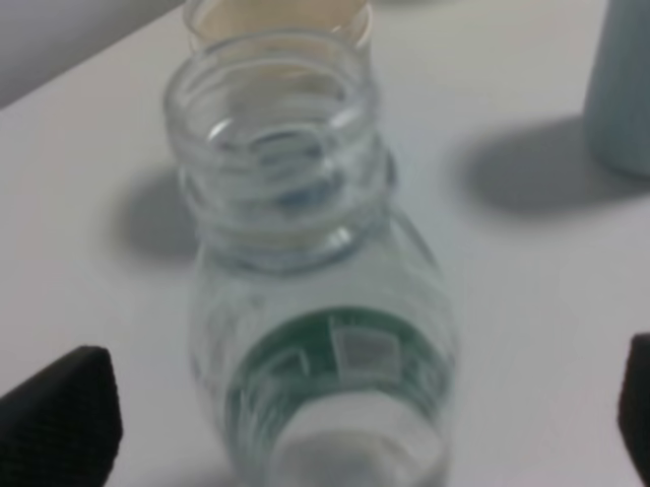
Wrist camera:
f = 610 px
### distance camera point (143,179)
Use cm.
~38.1 cm.

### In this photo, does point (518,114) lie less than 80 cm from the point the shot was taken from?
Yes.

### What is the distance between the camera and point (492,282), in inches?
~11.8 in.

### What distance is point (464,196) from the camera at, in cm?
~33.8 cm.

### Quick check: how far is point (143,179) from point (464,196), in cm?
~19.4 cm.

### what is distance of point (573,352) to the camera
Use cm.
~27.3 cm.

